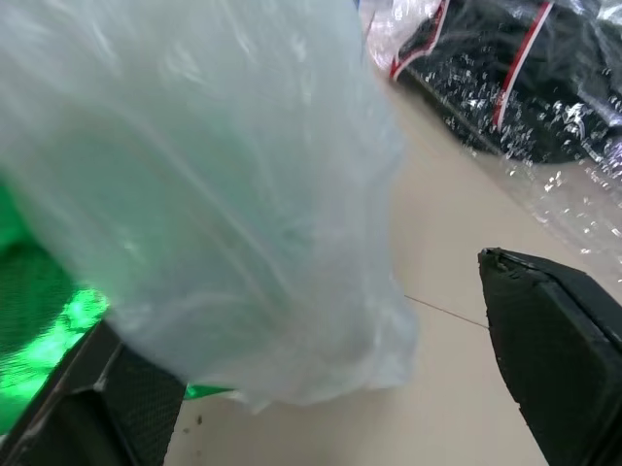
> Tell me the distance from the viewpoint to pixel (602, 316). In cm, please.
6.3 cm
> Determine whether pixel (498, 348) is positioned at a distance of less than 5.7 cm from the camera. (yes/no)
no
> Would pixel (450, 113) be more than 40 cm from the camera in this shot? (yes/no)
no
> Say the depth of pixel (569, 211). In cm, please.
23.7 cm
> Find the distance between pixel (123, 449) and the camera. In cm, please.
6.4 cm
